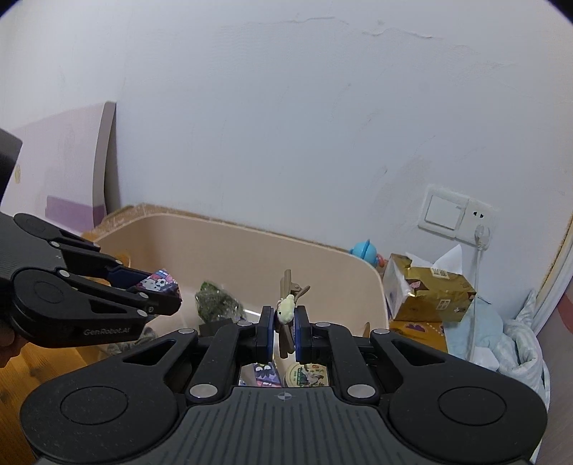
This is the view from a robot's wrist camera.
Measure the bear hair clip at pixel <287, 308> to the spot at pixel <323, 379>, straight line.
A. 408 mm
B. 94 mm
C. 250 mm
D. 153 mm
D
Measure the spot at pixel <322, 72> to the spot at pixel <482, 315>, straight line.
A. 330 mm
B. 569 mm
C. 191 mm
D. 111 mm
B
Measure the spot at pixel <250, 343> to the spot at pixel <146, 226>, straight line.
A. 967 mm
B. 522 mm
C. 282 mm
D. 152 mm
C
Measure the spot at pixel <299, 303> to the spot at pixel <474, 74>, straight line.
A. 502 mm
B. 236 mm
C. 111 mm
A
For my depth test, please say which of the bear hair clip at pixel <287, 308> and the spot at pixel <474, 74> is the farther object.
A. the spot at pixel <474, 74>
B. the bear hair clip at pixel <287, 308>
A
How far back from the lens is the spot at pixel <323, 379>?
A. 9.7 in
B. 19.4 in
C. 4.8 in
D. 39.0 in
A
